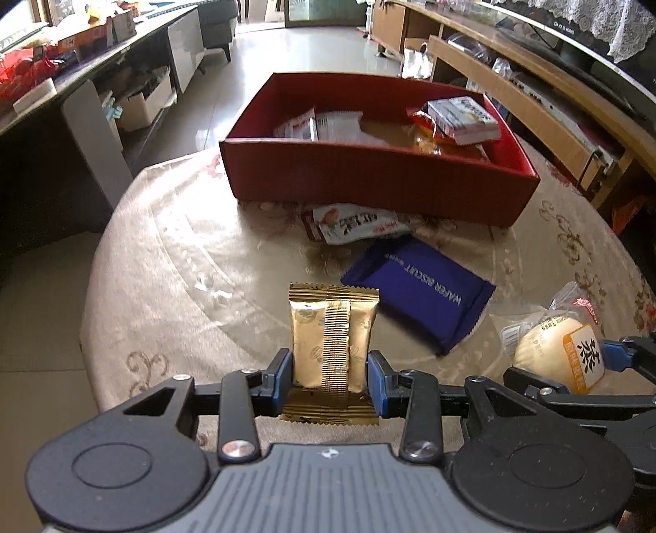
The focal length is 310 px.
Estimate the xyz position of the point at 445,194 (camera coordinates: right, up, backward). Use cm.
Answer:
(10.0, 6.3, -24.9)

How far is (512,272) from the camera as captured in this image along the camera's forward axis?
242 mm

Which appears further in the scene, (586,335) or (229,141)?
(229,141)

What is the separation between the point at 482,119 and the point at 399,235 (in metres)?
0.151

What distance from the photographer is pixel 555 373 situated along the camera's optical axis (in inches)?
4.81

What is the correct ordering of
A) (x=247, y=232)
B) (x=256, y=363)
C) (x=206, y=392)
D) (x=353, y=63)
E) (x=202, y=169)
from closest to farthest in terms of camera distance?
(x=206, y=392)
(x=256, y=363)
(x=247, y=232)
(x=202, y=169)
(x=353, y=63)

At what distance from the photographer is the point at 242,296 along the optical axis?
22.5cm

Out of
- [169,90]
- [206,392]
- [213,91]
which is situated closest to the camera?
[206,392]

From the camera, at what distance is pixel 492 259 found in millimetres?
249

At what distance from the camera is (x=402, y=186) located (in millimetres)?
248

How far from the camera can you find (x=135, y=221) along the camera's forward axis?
0.269 meters

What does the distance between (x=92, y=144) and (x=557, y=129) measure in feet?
2.523

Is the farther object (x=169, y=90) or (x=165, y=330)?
(x=169, y=90)

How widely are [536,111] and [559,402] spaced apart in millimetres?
548

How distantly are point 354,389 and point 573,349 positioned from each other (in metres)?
0.120

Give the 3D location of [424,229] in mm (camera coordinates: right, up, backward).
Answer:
(85, 34, -266)

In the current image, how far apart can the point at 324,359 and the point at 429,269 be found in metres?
0.125

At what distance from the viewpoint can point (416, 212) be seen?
0.272 metres

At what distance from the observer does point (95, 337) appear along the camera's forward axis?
0.201 metres

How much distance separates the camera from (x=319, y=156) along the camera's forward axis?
234 millimetres

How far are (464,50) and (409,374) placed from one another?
851 millimetres

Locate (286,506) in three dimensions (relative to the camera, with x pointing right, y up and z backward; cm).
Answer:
(-0.7, -4.1, -4.1)

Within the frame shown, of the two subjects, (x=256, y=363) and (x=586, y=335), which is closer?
(x=586, y=335)
